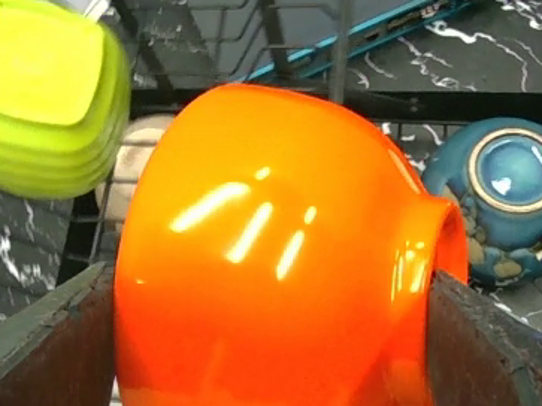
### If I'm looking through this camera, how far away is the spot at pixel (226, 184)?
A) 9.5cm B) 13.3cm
B

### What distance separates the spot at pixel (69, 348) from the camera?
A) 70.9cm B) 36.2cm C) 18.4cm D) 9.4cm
D

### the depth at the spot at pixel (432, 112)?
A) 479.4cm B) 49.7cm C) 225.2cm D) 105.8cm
B

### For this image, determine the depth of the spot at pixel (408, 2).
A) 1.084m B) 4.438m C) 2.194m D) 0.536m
D

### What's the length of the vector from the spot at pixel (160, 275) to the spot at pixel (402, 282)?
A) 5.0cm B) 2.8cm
A

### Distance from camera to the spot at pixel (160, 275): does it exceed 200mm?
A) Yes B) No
B

